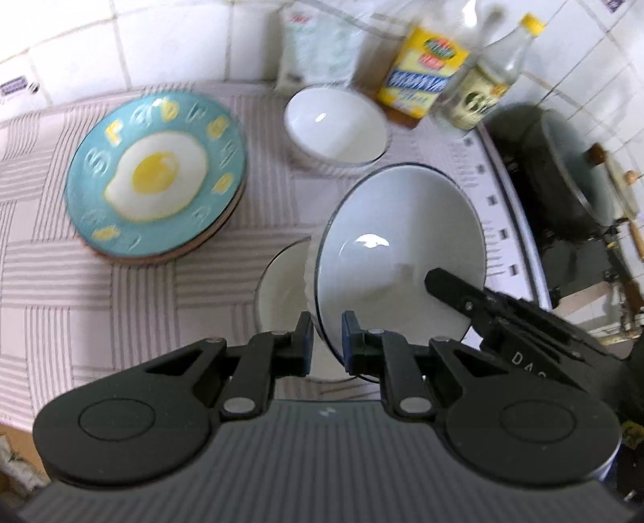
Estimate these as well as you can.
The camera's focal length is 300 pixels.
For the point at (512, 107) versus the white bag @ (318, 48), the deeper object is the point at (512, 107).
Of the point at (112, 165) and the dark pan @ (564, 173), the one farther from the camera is the dark pan @ (564, 173).
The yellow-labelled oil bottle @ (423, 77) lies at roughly 31 centimetres from the camera.
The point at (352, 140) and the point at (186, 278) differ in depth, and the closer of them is the point at (186, 278).
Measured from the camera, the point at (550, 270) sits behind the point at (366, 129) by 13 centimetres.
